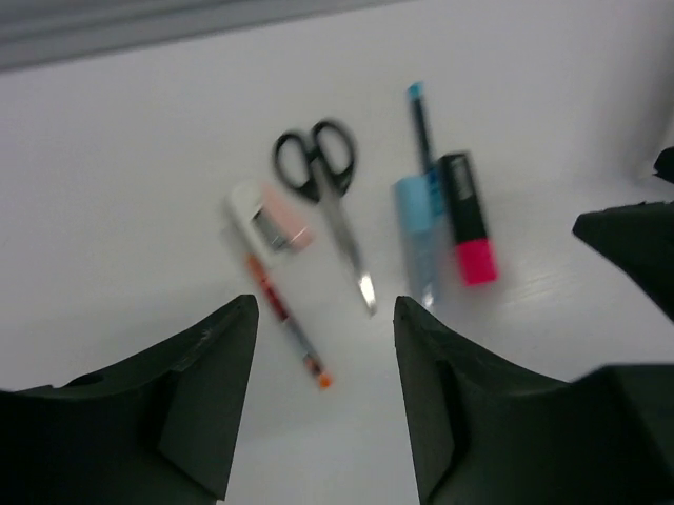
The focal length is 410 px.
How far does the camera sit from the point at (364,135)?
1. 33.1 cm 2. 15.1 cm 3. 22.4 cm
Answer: 1
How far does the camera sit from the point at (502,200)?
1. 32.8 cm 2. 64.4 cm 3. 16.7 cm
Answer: 1
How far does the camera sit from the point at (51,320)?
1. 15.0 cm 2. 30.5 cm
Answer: 2
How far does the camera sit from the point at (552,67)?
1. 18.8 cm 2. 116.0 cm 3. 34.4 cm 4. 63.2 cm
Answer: 3
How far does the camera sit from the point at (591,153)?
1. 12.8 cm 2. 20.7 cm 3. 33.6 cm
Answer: 3
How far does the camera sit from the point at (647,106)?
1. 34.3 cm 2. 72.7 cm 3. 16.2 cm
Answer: 1
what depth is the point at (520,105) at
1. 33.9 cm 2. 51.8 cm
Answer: 1
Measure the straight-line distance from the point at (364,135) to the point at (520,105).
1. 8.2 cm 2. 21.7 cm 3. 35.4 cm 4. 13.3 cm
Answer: 4
